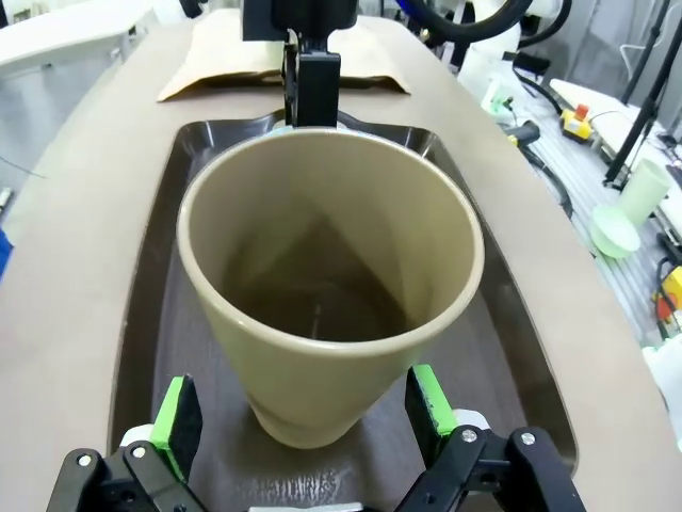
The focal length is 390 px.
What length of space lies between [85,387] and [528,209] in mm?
451

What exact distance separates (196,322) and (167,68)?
484mm

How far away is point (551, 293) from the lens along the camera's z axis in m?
0.32

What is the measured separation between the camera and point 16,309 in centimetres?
24.0

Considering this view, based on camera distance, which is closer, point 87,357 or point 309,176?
point 309,176

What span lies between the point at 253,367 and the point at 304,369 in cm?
2.1

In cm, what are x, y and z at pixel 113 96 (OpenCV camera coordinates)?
(-32.0, -24.5, 46.6)

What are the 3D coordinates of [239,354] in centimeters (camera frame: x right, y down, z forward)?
(-2.5, 2.4, 9.9)

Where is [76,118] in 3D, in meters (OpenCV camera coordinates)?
(-1.628, -0.924, 1.956)

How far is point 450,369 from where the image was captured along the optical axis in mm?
257

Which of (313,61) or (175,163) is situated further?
(175,163)

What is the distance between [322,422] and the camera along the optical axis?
5.40 inches

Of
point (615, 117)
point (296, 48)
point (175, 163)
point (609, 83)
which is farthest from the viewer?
point (609, 83)

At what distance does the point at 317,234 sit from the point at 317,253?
0.01 m

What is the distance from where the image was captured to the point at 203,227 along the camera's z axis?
0.11 m

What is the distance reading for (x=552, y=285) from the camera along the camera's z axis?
32.6 centimetres

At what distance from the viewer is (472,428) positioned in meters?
0.10

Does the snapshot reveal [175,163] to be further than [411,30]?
No

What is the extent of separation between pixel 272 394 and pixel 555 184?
2.600 feet

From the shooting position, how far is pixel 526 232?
1.217 ft

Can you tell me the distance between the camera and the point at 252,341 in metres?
0.09

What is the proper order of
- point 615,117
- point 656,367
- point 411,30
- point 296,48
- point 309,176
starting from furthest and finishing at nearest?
point 411,30 > point 615,117 > point 656,367 > point 296,48 > point 309,176

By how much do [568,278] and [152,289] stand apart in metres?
0.37
